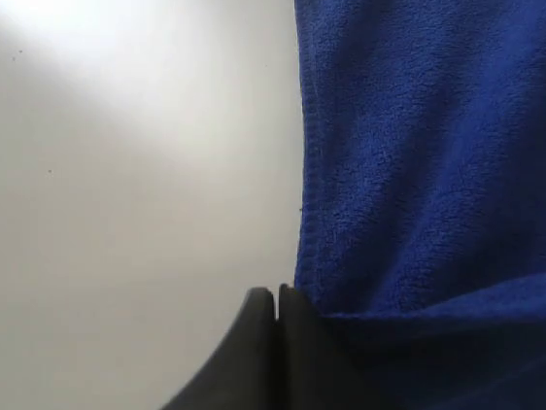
Input: Pick the farther one: point [410, 36] or point [152, 233].
Output: point [152, 233]
